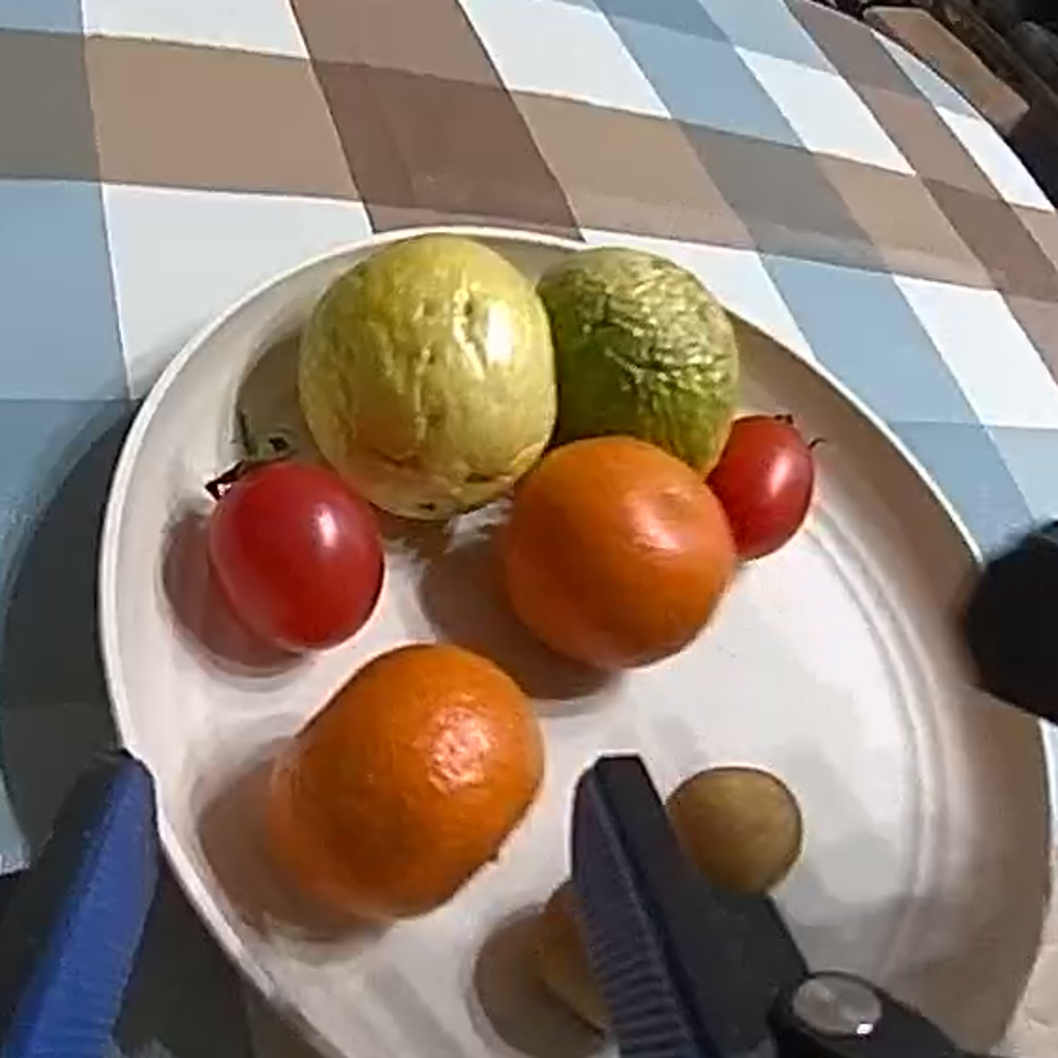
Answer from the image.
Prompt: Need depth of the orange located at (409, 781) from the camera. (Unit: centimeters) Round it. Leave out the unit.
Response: 15

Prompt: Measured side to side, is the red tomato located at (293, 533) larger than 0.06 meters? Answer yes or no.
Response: No.

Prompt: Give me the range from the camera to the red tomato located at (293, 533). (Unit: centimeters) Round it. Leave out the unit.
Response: 18

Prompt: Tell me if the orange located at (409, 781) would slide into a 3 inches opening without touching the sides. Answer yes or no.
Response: Yes.

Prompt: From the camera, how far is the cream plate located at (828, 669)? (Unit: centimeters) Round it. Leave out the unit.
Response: 24

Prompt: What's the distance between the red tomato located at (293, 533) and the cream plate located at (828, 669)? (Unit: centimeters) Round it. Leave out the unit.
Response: 13

